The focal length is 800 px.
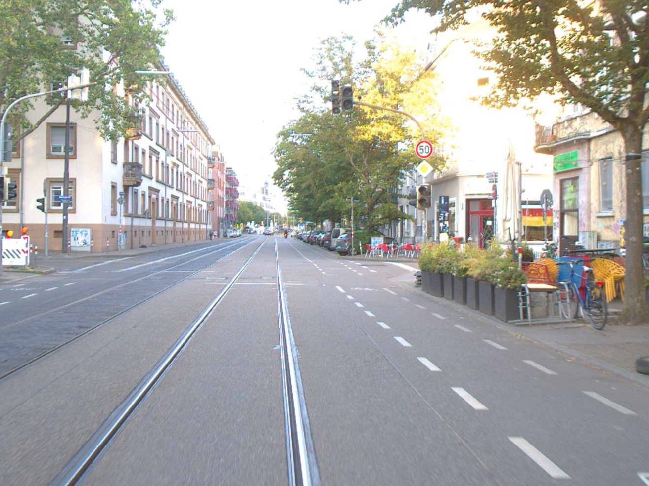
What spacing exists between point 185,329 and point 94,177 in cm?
3900

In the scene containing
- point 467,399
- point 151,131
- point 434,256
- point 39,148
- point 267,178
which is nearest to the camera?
point 467,399

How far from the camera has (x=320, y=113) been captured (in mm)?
48429

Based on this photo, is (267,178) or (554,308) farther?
(267,178)

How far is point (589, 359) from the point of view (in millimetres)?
9568

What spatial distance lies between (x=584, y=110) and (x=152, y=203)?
45.5 meters

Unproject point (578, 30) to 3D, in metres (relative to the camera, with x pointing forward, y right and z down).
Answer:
(14.10, 4.44, -3.55)

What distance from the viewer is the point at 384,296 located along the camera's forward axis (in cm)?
1764

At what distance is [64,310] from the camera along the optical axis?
13501mm

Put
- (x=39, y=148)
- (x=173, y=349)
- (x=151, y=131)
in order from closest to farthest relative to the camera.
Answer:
1. (x=173, y=349)
2. (x=39, y=148)
3. (x=151, y=131)

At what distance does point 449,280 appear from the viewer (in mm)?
19814

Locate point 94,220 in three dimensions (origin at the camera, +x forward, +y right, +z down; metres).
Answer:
(47.93, -13.97, -1.29)

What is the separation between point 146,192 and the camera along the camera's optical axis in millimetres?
63756

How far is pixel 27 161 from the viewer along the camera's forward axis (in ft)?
156

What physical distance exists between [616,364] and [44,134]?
44048 mm

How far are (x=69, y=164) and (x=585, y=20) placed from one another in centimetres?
3592

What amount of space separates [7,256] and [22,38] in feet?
48.3

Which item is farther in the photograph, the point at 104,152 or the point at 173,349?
the point at 104,152

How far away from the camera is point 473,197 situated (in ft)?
152

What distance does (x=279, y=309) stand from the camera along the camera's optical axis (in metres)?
13.9

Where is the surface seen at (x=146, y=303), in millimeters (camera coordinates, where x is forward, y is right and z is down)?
(14949, -3361, 1083)

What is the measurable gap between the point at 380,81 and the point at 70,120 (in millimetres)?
19198

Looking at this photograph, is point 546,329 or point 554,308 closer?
point 546,329
